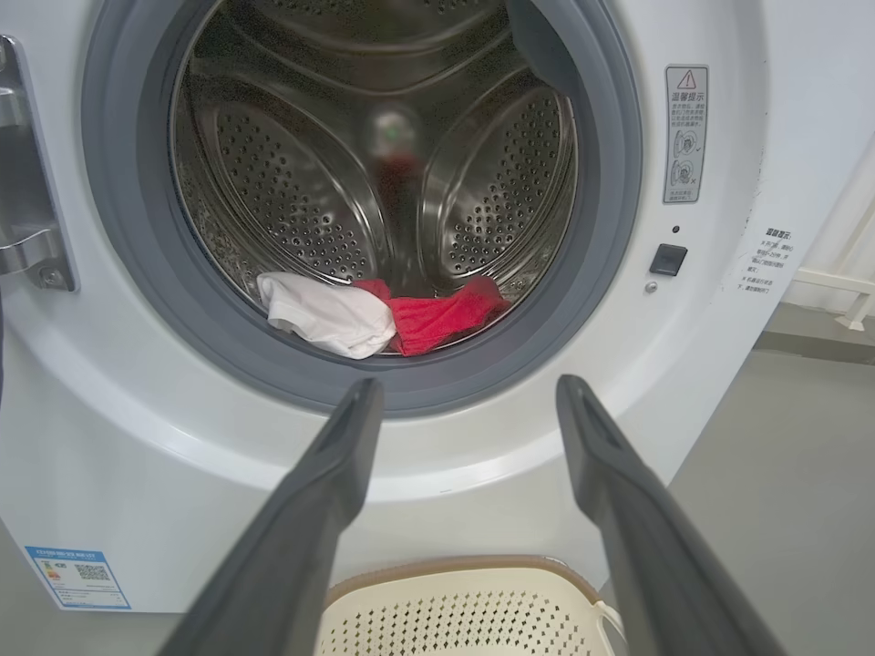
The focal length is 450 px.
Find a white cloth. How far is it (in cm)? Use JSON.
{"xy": [340, 317], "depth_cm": 40.6}
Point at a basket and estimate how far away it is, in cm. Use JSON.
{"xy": [498, 604], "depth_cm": 50.3}
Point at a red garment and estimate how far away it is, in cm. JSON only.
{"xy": [433, 320], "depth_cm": 41.7}
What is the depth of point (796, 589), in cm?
68.5
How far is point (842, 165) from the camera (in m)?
0.289
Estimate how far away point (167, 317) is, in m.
0.307
